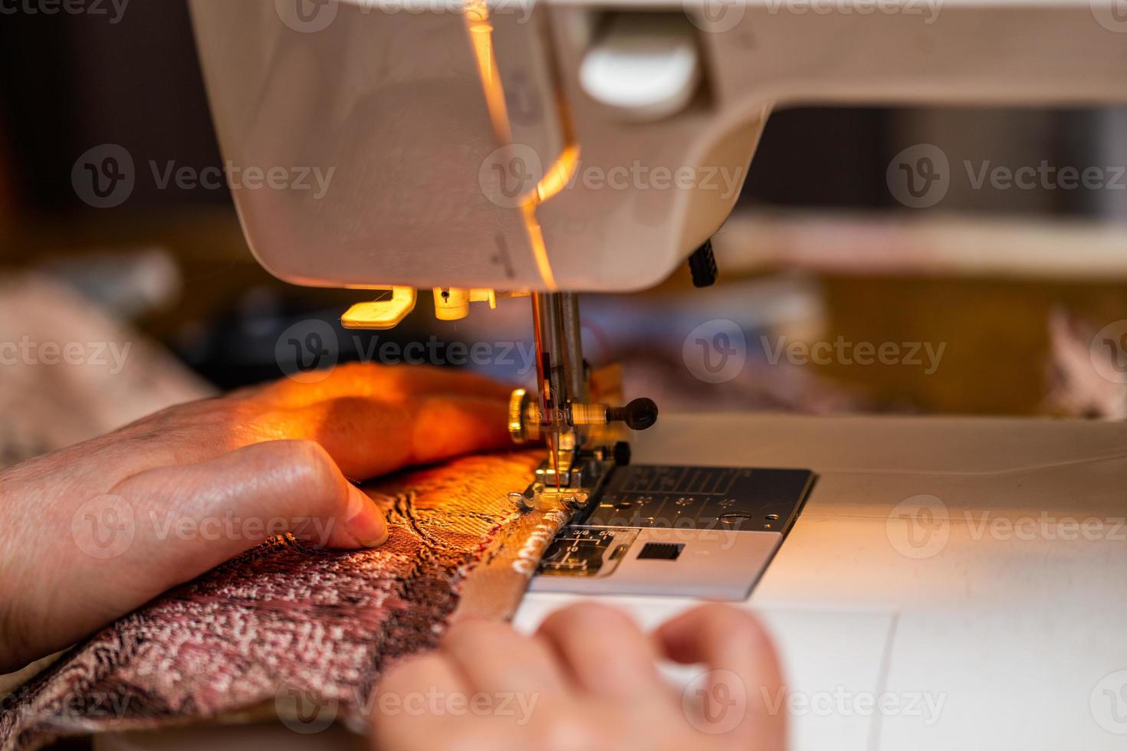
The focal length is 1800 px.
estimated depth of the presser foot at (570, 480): 40.9cm
